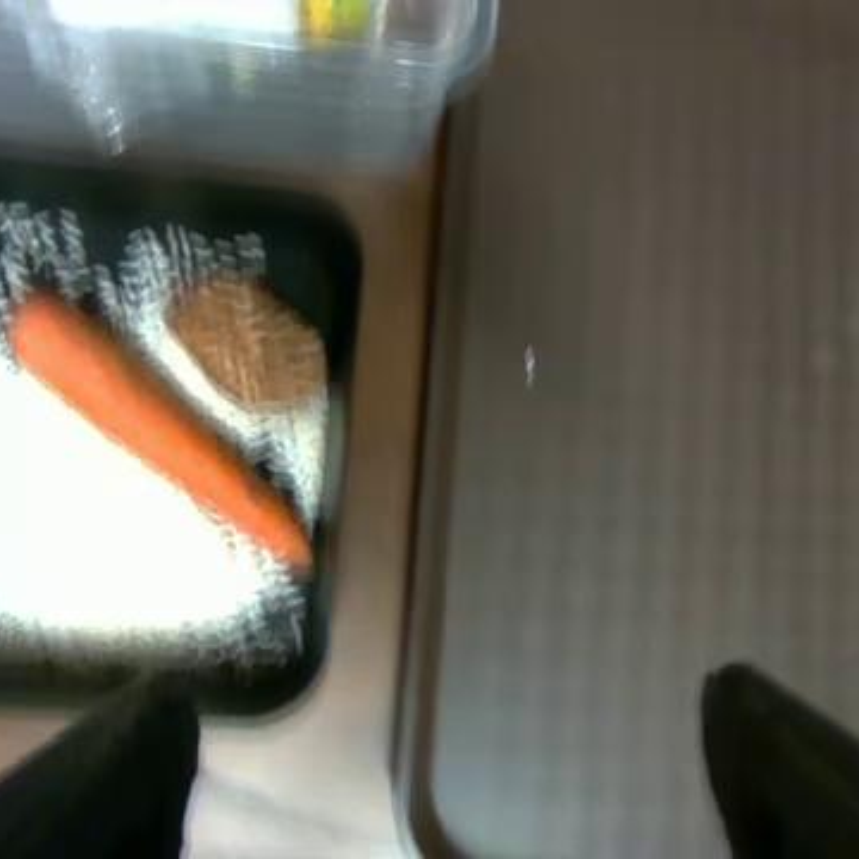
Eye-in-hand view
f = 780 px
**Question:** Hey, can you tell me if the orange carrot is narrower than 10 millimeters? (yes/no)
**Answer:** no

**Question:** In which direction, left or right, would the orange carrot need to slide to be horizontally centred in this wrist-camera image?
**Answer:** right

